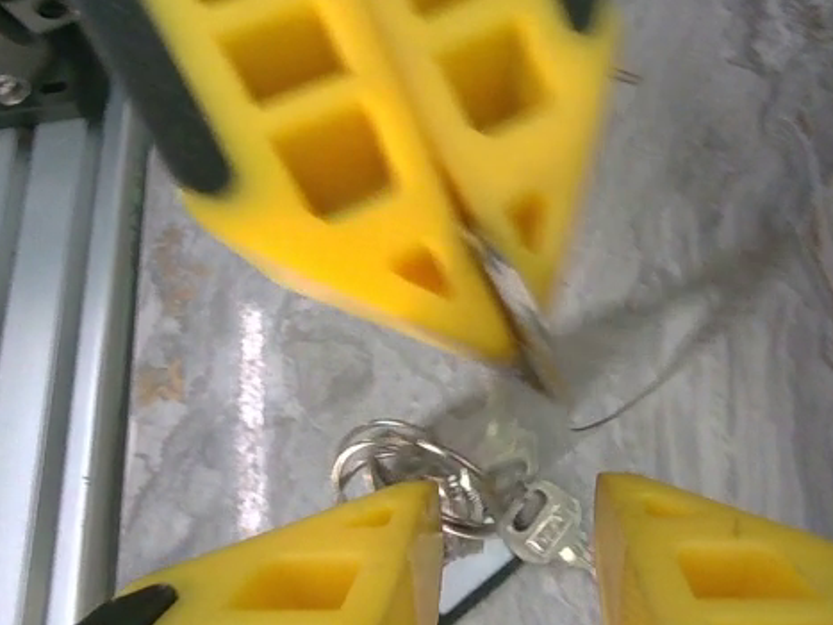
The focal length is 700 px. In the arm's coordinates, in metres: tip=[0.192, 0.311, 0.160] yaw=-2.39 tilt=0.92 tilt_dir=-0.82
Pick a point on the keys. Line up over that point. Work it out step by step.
Keys: pixel (543, 522)
Where the gripper would land: (521, 568)
Offset right in the picture ≈ 0.007 m
Offset up in the picture ≈ 0.014 m
Picture right, in the arm's axes = (cos(yaw), sin(yaw)) = (cos(-2.39), sin(-2.39)) = (-0.731, -0.683)
Picture up, in the arm's axes = (-sin(yaw), cos(yaw)) = (0.683, -0.731)
Move = offset right × picture right + offset up × picture up = 0.007 × (-0.731, -0.683) + 0.014 × (0.683, -0.731) = (0.004, -0.015) m
Goal = tip + move = (0.192, 0.311) + (0.004, -0.015) = (0.196, 0.296) m
Length of the move = √(0.004² + (-0.015)²) = 0.016 m
Lined up already (within 0.02 m)? 0.016 < 0.02, so yes
